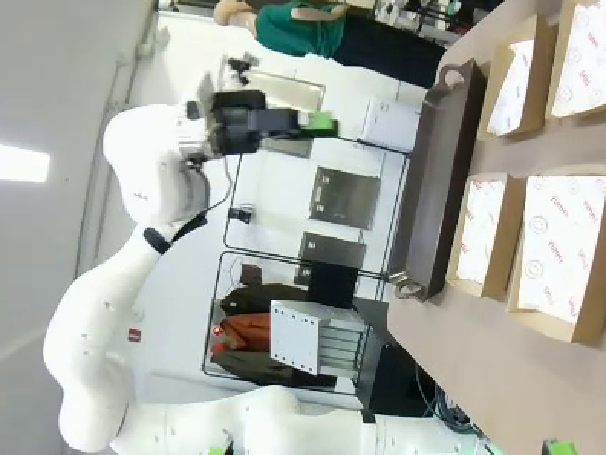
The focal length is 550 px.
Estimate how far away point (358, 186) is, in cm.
464.6
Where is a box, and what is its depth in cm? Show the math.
Pixel: (563, 279)
Endpoints: (554, 338), (583, 165)
Size in the image = √((583 - 554)² + (338 - 165)²) = 175 px
True size ≈ 15.2 cm
Depth = focal length · true size / size in the image = 550 · 15.2 / 175 = 47.8 cm
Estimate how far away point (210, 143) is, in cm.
70.3
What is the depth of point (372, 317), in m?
2.175
